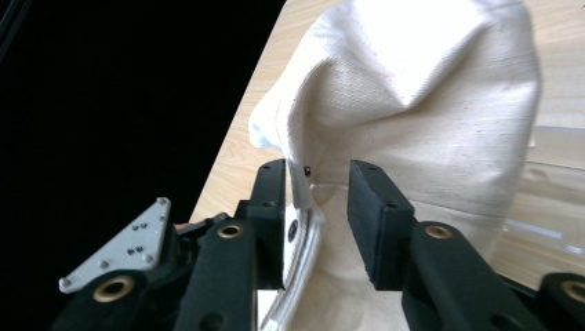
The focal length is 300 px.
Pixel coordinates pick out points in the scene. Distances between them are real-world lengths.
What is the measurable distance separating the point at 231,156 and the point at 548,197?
45.6 cm

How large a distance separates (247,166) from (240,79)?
77.1cm

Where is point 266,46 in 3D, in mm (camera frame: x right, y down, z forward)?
(-51, -243, 610)

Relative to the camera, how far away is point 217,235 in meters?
0.071

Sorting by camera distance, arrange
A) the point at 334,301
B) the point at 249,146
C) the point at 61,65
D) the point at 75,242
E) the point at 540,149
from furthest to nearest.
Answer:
1. the point at 75,242
2. the point at 61,65
3. the point at 249,146
4. the point at 334,301
5. the point at 540,149

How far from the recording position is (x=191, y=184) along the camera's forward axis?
1.158 meters

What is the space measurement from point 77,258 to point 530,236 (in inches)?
47.70

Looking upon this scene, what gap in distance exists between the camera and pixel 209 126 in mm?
1152

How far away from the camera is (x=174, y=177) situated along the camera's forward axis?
111.3 centimetres

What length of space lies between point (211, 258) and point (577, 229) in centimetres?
26.4

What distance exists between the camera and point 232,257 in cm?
6.3

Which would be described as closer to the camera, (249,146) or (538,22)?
(538,22)

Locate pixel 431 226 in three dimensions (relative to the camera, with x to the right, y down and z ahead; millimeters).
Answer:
(34, 15, 72)

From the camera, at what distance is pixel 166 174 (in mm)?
1094

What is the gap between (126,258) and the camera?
216mm

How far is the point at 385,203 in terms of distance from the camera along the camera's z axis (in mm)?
78

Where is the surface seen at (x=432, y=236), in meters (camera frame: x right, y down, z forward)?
(0.032, 0.016, 0.069)

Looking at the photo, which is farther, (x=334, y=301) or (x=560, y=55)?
(x=334, y=301)

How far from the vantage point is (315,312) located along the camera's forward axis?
0.329 metres

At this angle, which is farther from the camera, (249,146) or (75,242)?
(75,242)

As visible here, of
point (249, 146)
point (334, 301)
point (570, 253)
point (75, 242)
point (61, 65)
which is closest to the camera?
point (570, 253)

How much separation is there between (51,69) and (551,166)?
1.102m

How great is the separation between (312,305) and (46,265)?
102.4cm
